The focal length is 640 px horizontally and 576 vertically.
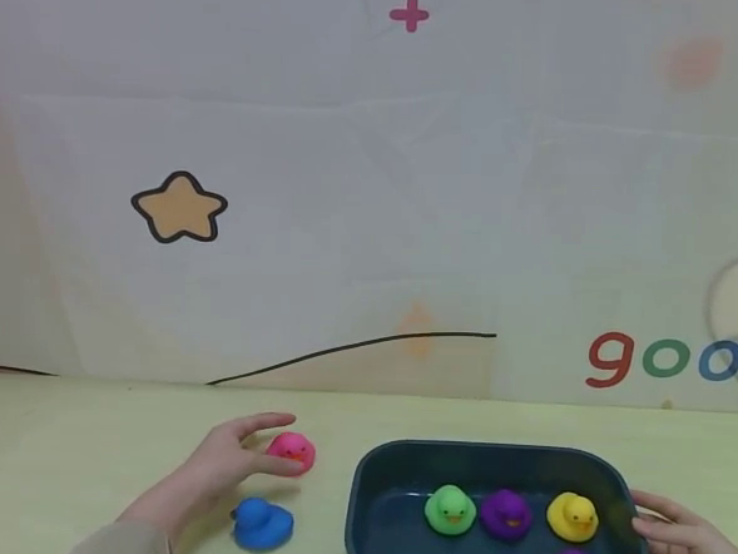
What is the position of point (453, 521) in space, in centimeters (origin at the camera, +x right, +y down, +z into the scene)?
(7.5, 24.3, 55.9)

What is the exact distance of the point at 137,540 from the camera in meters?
0.469

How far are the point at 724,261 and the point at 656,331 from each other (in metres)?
0.114

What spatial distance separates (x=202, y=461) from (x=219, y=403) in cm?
20.9

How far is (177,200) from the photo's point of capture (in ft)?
2.200

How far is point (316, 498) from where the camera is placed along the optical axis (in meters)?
0.619

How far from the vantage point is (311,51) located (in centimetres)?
62.1

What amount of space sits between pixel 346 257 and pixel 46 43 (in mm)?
344

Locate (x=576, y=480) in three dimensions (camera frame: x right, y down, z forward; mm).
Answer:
(206, 226, 609)

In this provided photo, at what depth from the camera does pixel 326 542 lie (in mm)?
571

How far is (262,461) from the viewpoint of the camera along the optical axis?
0.595 meters

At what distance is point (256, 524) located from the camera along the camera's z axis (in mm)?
564

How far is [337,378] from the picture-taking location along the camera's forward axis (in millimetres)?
764

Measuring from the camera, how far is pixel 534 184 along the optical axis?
2.153 feet

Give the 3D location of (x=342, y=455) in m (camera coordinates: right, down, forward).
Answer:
(-0.026, 0.205, 0.661)
